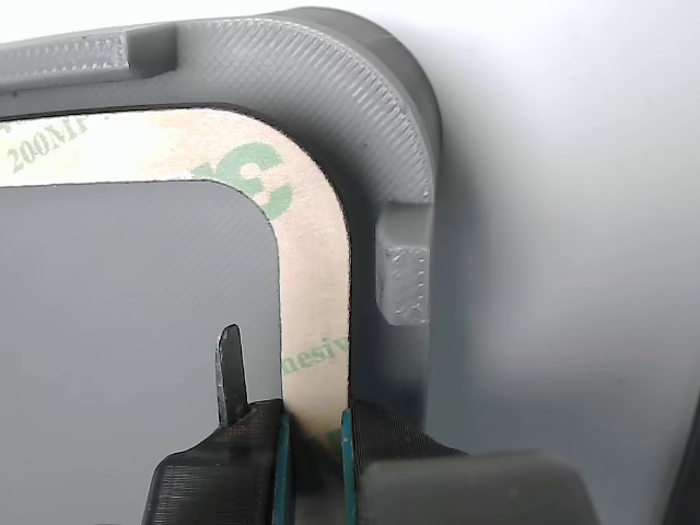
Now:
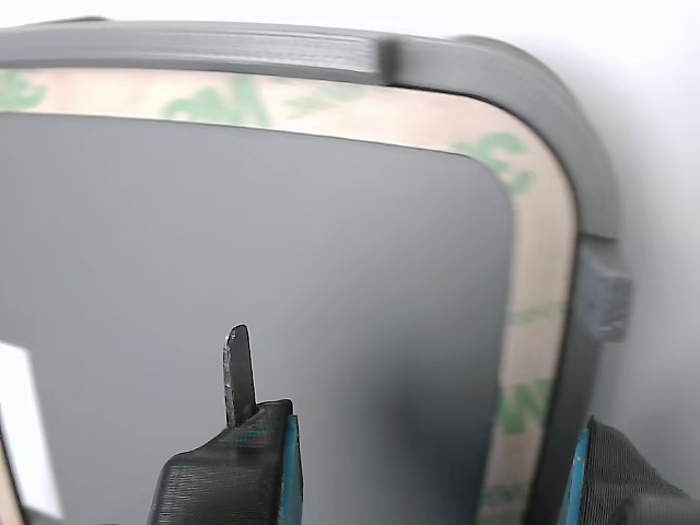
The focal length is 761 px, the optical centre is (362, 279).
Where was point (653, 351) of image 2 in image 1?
[531, 320]
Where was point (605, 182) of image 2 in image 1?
[394, 143]
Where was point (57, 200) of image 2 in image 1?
out of view
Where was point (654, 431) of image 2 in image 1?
[550, 406]
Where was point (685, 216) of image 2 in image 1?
[543, 165]
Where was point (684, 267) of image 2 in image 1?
[551, 223]
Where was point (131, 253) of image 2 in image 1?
out of view
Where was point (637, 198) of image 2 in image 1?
[482, 154]
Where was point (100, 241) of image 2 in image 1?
out of view
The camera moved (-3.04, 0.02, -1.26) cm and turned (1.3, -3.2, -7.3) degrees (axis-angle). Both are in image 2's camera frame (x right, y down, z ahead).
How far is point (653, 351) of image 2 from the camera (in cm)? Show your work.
Same point in image 1: (531, 320)
Lens distortion: too large to triangulate
Depth ≈ 19.6 cm
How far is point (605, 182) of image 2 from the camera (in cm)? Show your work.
Same point in image 1: (394, 143)
Lens distortion: too large to triangulate
Depth ≈ 13.2 cm
